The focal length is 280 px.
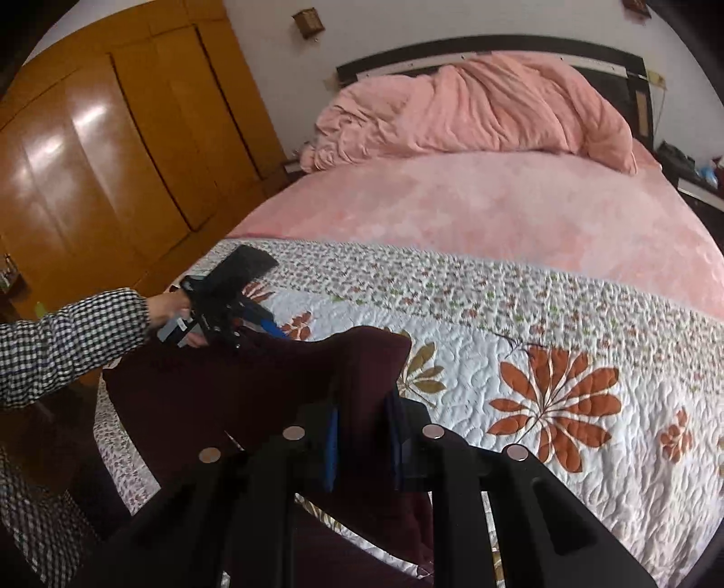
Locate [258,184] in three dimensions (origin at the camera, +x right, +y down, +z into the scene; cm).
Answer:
(-87.1, -104.1, 206.1)

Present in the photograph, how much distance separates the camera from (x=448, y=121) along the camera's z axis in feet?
2.802

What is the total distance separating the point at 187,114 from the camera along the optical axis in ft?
4.401

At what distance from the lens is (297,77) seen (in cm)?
157.4

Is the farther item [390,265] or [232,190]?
[232,190]

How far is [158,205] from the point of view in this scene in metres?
1.403

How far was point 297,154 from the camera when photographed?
1.732 meters

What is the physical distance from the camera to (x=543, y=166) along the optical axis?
0.679 metres

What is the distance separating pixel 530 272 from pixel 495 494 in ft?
1.363

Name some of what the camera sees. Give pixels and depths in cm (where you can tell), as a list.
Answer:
- quilt [565,343]: 28.2 cm
- checked sleeve [68,343]
- flat pants [253,389]

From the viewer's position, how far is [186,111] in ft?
4.342

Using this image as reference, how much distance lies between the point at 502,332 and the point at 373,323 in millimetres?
183

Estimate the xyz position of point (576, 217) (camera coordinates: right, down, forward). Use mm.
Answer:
(474, -200, 453)

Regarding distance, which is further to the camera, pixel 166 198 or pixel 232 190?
pixel 232 190

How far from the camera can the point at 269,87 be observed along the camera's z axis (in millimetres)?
1740

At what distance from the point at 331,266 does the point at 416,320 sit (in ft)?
0.767

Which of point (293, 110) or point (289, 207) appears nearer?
point (289, 207)
